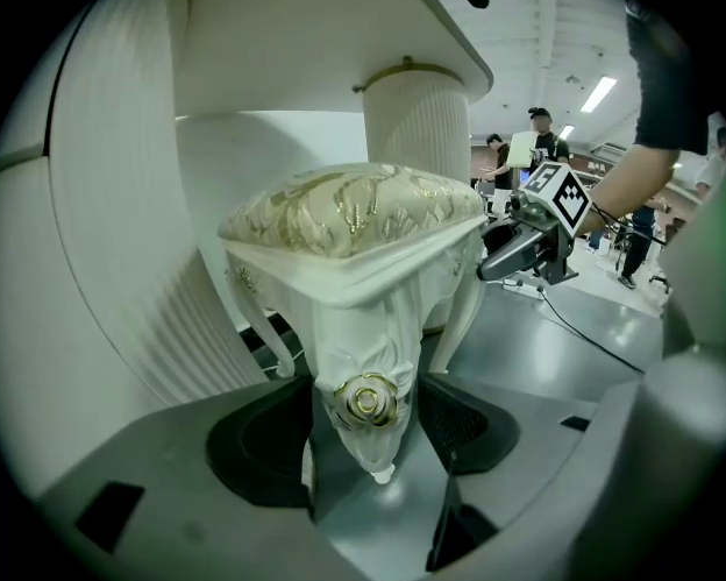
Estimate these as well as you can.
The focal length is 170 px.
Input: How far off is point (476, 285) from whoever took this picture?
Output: around 8.6 inches
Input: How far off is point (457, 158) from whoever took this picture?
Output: around 12.1 inches
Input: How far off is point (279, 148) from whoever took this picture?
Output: around 16.9 inches
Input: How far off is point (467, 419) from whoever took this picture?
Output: around 1.9 inches
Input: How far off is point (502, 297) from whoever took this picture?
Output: around 25.3 inches
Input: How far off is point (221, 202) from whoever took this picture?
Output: around 14.5 inches
